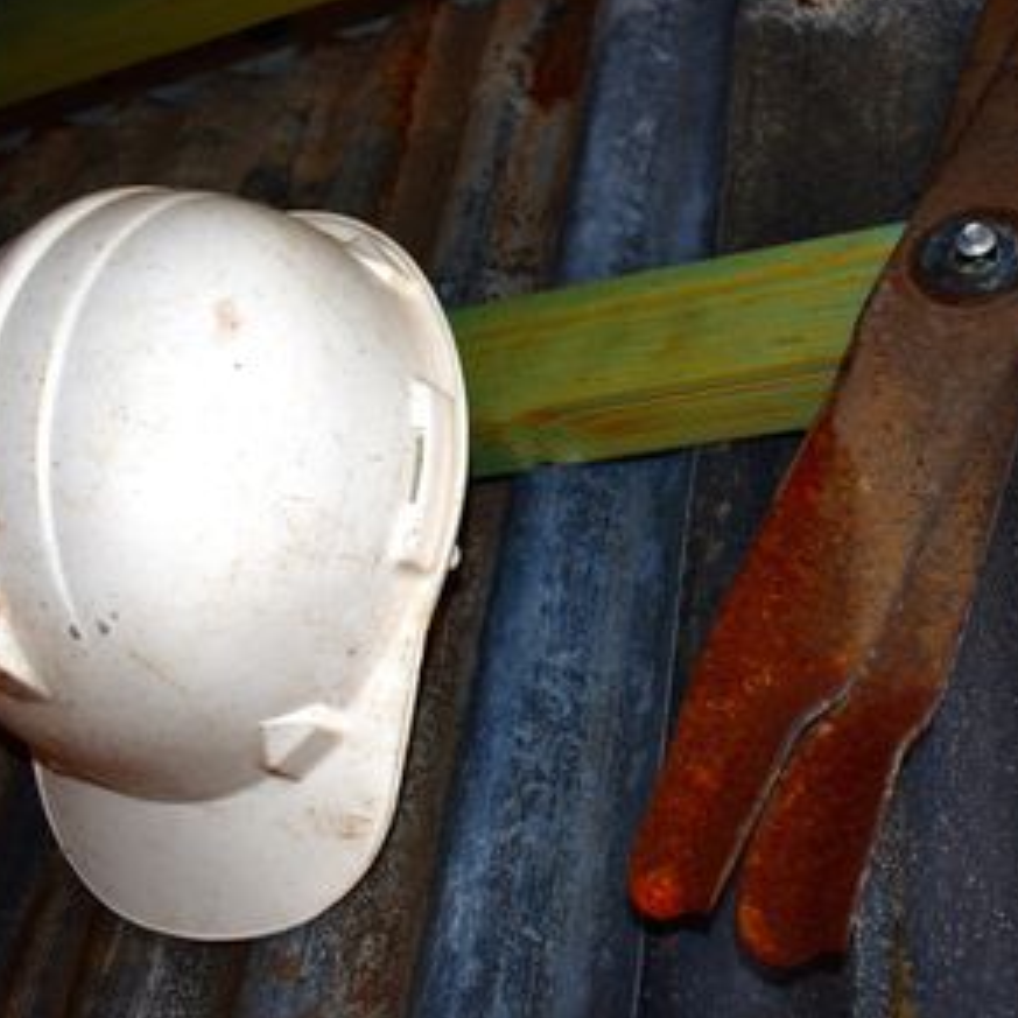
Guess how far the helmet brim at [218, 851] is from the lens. 60.4 cm
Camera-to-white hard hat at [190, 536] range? 54.2 cm
